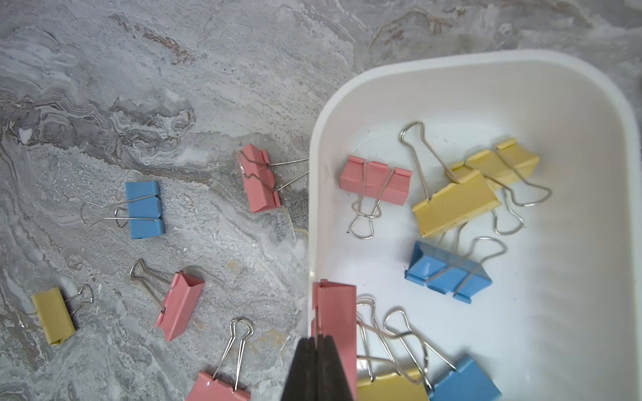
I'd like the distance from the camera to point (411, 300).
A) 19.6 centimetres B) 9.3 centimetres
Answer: A)
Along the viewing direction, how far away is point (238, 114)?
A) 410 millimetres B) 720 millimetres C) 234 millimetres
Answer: C)
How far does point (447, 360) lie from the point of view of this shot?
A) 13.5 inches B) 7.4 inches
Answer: B)
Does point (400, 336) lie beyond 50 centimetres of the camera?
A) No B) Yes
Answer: A)
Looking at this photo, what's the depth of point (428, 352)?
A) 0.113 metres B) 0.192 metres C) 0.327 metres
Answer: B)
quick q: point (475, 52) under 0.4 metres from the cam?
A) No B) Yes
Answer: B)
